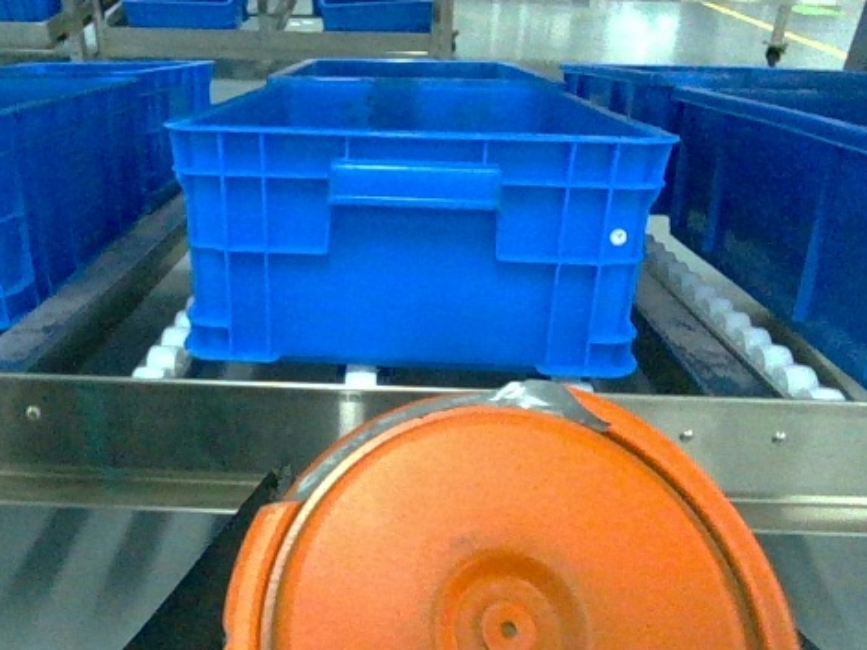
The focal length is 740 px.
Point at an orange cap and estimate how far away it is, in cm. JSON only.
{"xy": [502, 570], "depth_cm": 6.6}
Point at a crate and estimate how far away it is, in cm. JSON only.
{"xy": [379, 221], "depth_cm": 47.2}
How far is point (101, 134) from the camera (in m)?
0.75
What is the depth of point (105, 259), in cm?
68.1
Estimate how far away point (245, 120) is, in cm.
64.0
